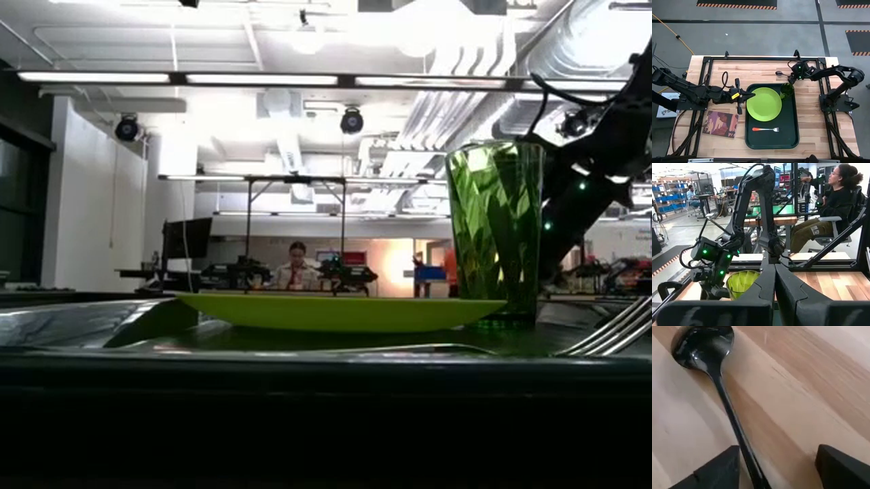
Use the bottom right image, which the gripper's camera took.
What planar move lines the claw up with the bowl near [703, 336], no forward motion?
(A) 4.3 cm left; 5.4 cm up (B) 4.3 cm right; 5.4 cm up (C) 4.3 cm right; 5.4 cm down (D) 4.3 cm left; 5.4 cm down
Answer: A
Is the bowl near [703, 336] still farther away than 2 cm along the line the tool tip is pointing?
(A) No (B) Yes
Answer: B
